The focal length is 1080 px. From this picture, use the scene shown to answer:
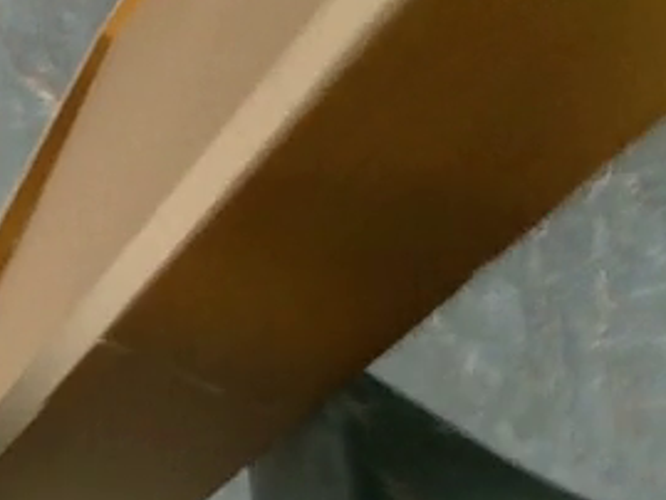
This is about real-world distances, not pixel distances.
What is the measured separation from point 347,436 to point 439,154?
2.7 cm

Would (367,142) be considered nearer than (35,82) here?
Yes

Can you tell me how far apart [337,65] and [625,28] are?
19 mm

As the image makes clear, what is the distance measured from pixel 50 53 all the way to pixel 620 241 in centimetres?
26.3

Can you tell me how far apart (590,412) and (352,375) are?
32.6 centimetres

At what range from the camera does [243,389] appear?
0.104 m

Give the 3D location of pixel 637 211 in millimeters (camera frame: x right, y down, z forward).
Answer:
(98, -14, 384)

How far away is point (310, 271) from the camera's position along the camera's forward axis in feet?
0.304

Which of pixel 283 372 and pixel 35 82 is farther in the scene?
pixel 35 82

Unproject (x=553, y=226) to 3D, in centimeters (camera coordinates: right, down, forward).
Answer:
(7.5, -0.9, 40.0)

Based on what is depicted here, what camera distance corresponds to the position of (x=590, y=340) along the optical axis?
40.6 cm

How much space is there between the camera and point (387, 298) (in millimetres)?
95

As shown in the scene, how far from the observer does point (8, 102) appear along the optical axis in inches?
20.14

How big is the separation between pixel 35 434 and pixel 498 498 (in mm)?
48

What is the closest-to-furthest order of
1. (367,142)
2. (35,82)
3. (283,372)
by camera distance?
(367,142) < (283,372) < (35,82)

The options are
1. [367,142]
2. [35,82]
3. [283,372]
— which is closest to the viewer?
[367,142]

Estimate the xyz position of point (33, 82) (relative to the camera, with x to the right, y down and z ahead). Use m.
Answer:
(-0.145, -0.081, 0.500)

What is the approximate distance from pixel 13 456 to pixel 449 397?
0.341 meters

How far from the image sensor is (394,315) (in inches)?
3.84

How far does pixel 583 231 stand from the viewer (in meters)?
0.395

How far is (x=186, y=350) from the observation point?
0.326 ft

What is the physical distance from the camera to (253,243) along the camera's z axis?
90mm
